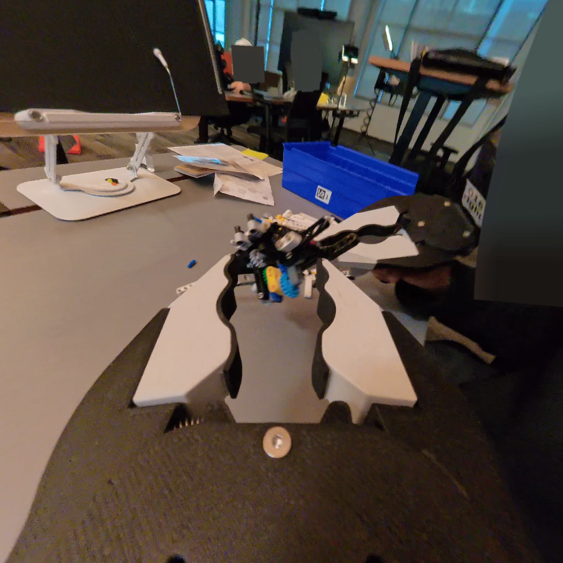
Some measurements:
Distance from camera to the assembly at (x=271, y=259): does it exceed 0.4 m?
No.
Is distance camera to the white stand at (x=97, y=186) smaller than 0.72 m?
Yes.
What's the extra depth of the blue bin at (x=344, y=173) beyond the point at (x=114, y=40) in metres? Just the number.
0.176
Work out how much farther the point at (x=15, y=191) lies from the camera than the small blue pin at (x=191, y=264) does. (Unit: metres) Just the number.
0.059
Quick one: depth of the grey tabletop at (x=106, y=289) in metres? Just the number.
0.283
